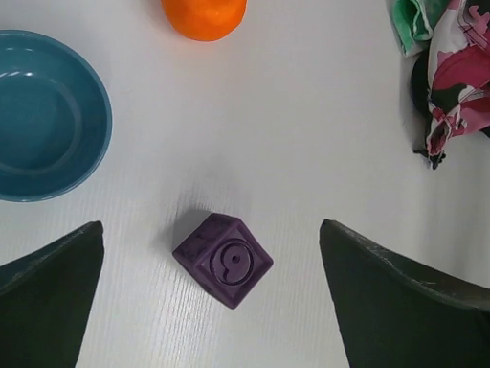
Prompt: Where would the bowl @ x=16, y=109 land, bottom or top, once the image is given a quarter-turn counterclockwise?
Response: bottom

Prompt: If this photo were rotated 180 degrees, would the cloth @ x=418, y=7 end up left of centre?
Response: yes

